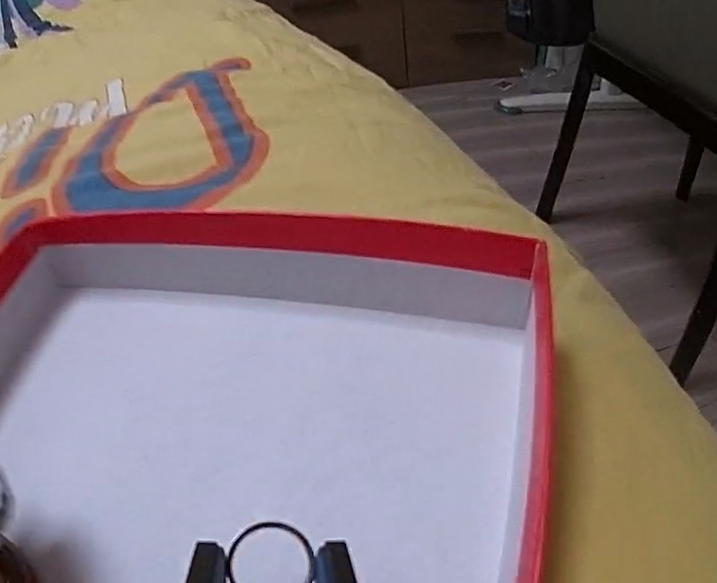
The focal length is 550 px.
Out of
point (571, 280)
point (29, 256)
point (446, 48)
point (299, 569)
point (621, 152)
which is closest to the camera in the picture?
point (299, 569)

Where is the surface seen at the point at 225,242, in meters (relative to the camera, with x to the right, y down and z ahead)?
(-0.047, -0.018, 0.196)

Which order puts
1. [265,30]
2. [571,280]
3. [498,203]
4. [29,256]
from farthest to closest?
[265,30]
[498,203]
[571,280]
[29,256]

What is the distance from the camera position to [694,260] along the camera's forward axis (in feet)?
3.261

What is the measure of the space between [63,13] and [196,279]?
1.103 m

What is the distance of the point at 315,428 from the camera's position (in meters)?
0.168

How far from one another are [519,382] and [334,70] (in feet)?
1.150

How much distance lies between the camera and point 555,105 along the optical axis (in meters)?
1.510

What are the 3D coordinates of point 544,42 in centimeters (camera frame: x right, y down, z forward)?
(52.3, -70.4, 136.1)

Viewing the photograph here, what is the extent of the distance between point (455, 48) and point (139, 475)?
1682 mm

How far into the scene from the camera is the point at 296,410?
174mm

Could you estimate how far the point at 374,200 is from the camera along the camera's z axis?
0.897 feet

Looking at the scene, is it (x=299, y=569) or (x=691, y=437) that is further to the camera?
(x=691, y=437)

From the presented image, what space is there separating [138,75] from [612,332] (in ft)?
1.472

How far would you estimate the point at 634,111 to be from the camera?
1.518m

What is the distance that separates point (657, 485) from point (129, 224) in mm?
210

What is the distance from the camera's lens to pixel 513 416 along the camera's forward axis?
16.6 centimetres

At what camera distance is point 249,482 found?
0.156 m

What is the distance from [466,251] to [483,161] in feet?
3.844

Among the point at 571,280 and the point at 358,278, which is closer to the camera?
the point at 358,278

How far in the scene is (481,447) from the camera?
15.9 cm

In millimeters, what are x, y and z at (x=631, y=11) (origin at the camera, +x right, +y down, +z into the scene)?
(402, -424, 658)

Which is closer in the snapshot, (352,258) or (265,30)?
(352,258)
